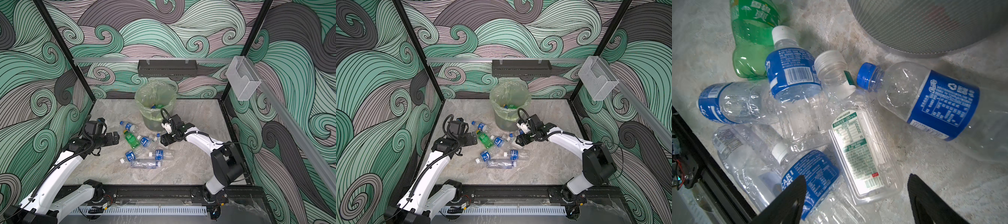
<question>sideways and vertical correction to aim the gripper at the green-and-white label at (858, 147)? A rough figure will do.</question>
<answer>right: 4 mm; up: 1 mm</answer>
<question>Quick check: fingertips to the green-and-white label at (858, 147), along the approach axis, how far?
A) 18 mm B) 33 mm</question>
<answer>B)</answer>
